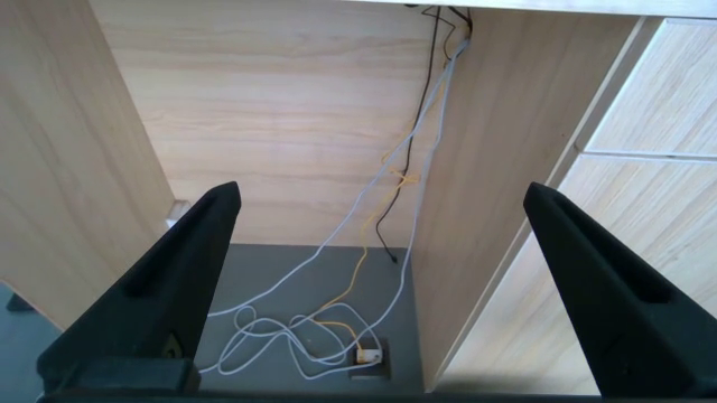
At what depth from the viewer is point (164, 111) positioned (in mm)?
900

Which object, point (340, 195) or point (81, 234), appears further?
point (340, 195)

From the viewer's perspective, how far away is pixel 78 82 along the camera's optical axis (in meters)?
0.719

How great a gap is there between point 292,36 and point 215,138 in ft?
1.102

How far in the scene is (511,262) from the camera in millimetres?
519

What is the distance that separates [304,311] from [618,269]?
3.487ft

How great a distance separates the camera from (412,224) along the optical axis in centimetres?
115.6

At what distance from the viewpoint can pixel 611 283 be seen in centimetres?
9.0

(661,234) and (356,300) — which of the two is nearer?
(661,234)

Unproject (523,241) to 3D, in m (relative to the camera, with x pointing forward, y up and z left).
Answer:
(0.487, -0.038, -0.208)

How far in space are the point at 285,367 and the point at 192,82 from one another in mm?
742

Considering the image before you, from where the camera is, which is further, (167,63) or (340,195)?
(340,195)

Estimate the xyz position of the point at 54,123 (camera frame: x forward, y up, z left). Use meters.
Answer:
(0.667, 0.154, 0.533)

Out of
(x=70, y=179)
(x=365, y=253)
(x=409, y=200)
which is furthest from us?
(x=365, y=253)

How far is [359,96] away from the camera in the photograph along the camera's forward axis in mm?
864

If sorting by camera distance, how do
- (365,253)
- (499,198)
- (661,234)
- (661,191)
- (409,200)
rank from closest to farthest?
(661,191), (661,234), (499,198), (409,200), (365,253)

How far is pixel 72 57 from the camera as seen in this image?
0.704 meters

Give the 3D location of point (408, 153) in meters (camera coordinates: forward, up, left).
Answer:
(0.965, 0.144, -0.122)

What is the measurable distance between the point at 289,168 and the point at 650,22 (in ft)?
2.733

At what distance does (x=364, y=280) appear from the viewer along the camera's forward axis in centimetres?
116.1

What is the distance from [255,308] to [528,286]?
2.598ft

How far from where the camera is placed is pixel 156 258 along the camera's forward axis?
94 mm

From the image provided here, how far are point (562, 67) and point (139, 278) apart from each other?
0.452 meters
